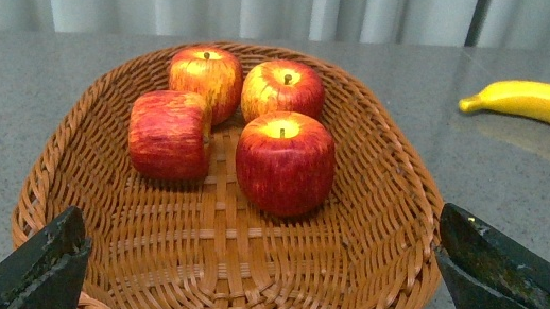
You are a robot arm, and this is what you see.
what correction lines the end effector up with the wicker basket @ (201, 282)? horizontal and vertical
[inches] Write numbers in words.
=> one inch left; five inches down
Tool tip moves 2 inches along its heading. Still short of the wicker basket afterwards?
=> yes
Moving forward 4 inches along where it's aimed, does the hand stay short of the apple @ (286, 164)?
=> yes
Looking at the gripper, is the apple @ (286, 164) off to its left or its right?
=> right
